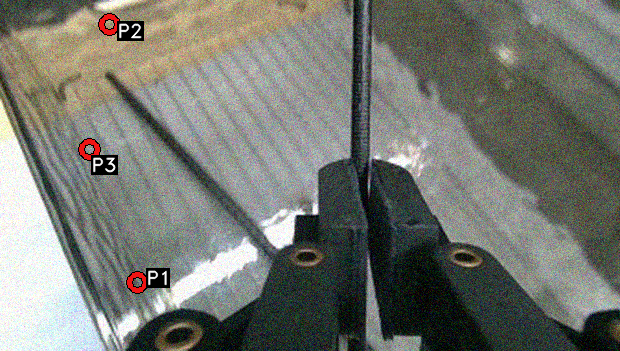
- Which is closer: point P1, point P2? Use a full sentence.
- Weighing point P1 against point P2 for camera distance, the nearer is point P1.
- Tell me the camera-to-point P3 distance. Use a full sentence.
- From where the picture was taken, point P3 is about 19.6 centimetres away.
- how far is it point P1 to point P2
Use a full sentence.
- The real-world distance between point P1 and point P2 is approximately 13.0 centimetres.
